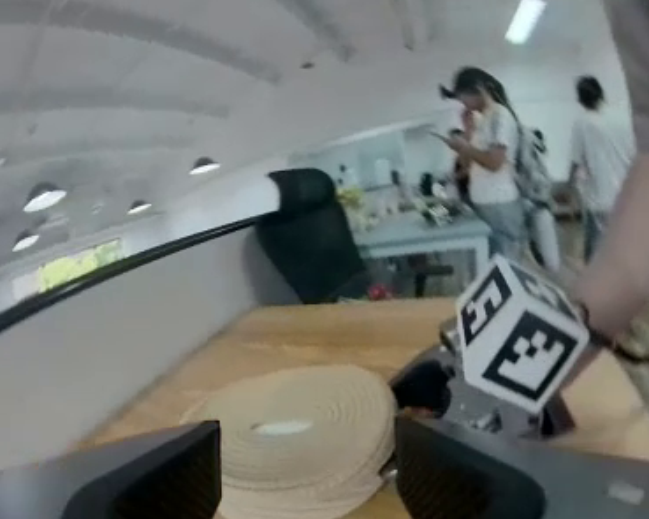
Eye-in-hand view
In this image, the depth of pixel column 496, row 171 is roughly 119 centimetres.
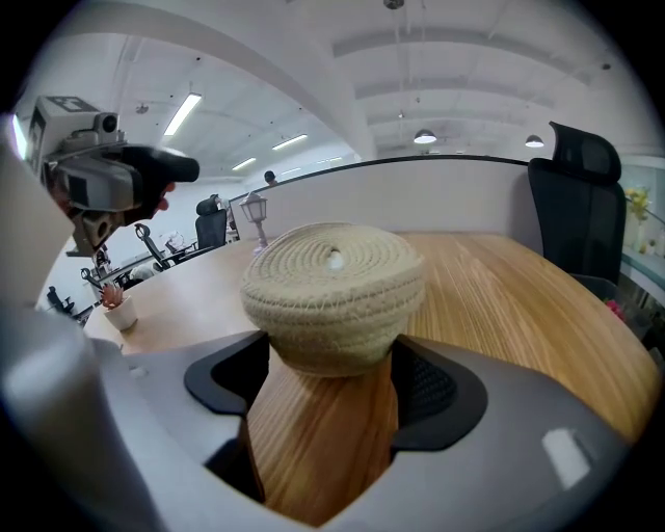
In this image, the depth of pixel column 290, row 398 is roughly 9 centimetres.
